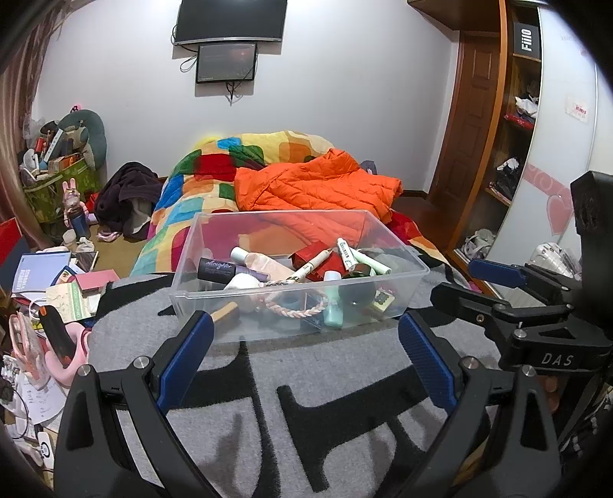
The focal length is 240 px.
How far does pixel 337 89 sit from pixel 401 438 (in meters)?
1.970

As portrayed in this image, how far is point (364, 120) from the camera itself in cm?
175.1

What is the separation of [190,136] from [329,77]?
1125mm

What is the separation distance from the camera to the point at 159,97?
45.25 inches

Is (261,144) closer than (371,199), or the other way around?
(371,199)

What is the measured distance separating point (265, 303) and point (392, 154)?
2.235m

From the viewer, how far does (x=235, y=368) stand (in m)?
0.193

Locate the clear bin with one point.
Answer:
(215, 307)

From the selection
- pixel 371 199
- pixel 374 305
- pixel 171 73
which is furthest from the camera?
pixel 171 73

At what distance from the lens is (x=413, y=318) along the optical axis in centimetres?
9.8

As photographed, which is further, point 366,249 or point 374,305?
point 366,249

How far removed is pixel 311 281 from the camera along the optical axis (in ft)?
0.998

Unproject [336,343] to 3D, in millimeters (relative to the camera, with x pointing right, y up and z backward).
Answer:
(32, -101, -233)

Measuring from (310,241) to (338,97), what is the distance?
67.01 inches

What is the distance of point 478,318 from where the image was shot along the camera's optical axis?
0.103 m

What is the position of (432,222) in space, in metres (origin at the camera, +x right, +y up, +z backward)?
(1.192, 0.234, -1.997)

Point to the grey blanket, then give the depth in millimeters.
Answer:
(345, 383), 191 millimeters

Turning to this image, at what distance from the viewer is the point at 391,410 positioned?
164mm

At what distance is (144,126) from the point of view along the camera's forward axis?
4.024ft
